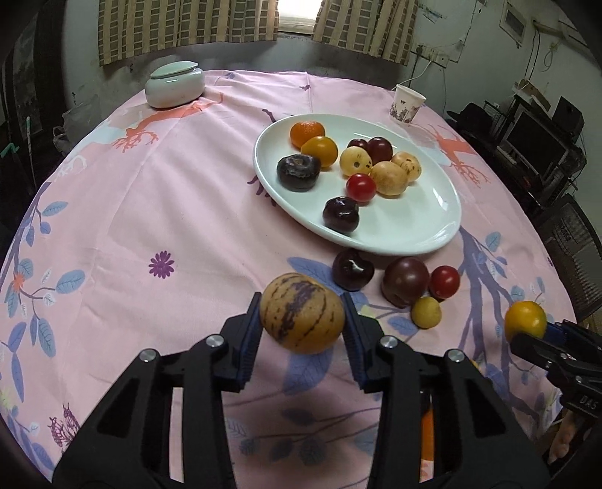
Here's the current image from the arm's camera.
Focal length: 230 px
(1) Need the farther of the paper cup at 407,104 and the small yellow fruit at 425,312 from the camera.
Solution: The paper cup
(2) Depth comparison between the white plate at 425,233 and the dark cherry-like fruit at 353,269: which is farther?
Solution: The white plate
(3) Tell me how far into the scene the red tomato at 445,282 sits, measured from the camera. Measure in mm.
Solution: Around 175 mm
